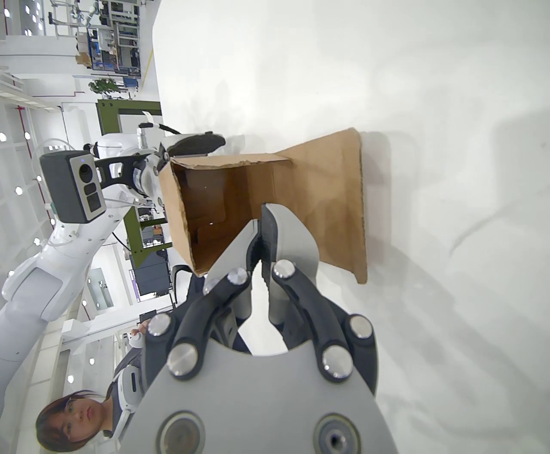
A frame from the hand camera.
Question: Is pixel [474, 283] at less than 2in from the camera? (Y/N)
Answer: N

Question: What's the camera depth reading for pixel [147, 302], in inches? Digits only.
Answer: 190.8

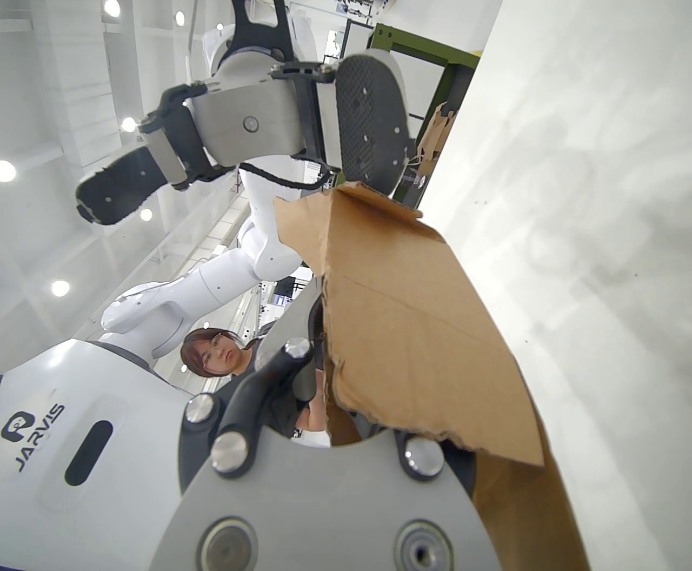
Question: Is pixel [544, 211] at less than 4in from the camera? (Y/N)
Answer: N

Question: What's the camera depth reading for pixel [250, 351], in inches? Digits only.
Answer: 40.6

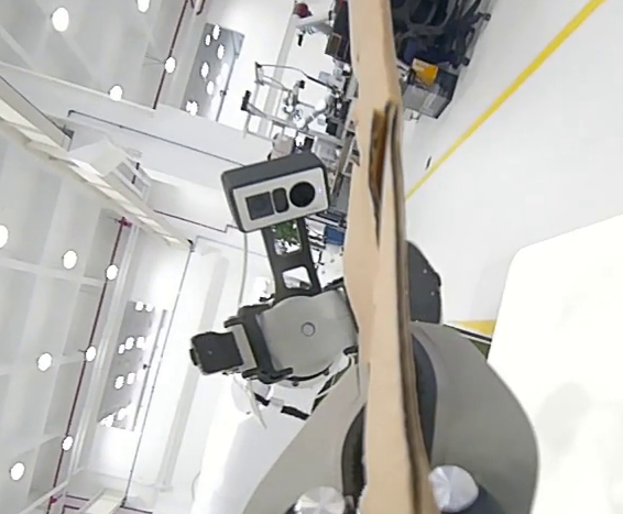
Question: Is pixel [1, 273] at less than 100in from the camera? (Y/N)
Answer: N

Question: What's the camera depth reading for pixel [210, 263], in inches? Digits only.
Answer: 297.9

